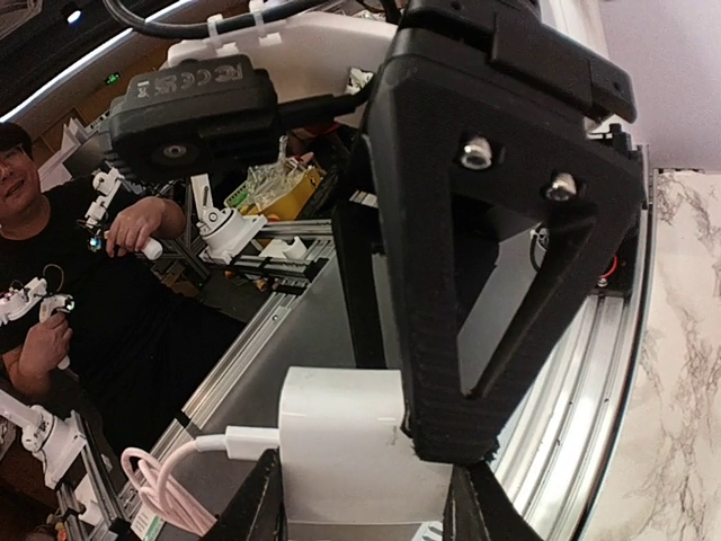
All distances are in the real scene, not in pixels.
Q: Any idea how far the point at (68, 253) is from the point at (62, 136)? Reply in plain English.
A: 122.9 inches
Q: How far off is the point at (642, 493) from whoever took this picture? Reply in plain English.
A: 8.4 inches from the camera.
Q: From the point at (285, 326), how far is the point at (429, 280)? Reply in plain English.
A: 22.4 inches or so.
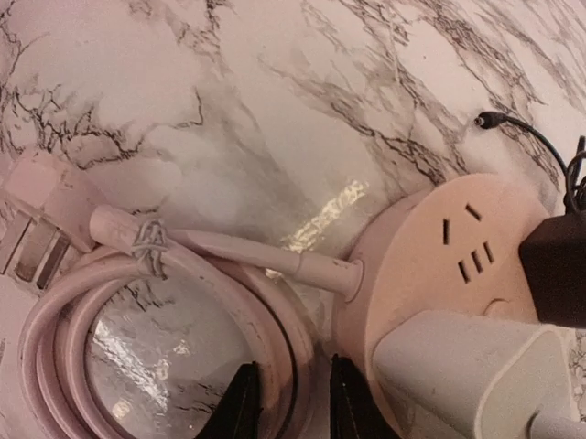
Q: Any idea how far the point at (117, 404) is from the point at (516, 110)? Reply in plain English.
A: 9.3 inches
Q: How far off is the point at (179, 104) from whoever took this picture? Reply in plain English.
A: 4.3 inches from the camera.
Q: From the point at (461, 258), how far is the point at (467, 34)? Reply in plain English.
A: 5.5 inches or so.
